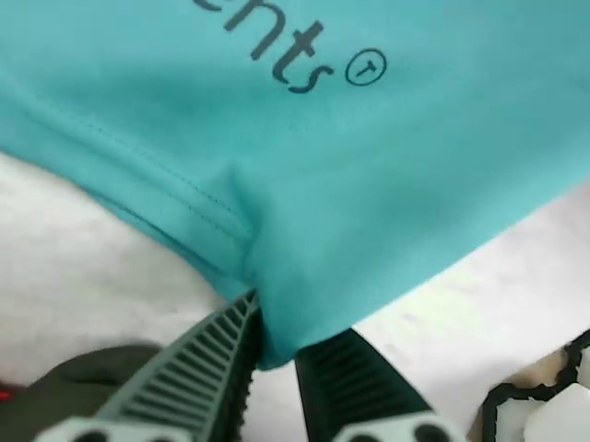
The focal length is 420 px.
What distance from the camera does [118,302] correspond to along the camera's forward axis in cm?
15.6

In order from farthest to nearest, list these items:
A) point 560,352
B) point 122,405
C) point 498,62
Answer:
point 560,352 > point 498,62 > point 122,405

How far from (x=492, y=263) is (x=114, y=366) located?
155 mm

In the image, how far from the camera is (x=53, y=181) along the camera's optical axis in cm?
12.9

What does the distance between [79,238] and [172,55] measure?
0.07 metres

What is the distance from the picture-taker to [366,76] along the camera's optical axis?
0.411ft

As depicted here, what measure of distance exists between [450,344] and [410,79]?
13.4 centimetres

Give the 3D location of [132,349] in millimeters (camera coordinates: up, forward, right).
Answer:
(-48, 156, -61)

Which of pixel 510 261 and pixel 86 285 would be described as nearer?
pixel 86 285

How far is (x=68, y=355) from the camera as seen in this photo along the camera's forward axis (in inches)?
6.50

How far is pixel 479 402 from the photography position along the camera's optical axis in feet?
0.77

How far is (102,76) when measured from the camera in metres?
0.11

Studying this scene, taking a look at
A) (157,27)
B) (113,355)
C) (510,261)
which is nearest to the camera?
(157,27)

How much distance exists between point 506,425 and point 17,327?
0.24 m

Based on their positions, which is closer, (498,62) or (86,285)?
(498,62)

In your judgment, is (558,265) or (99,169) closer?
(99,169)

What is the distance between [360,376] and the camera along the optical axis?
0.09 m

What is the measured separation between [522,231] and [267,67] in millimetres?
125

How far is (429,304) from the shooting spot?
18.5cm

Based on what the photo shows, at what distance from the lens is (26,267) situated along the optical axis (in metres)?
0.14

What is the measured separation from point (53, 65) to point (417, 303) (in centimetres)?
15.8

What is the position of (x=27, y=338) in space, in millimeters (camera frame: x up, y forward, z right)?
(-44, 157, -101)

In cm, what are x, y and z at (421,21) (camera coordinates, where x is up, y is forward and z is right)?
(5.8, 12.0, 3.6)
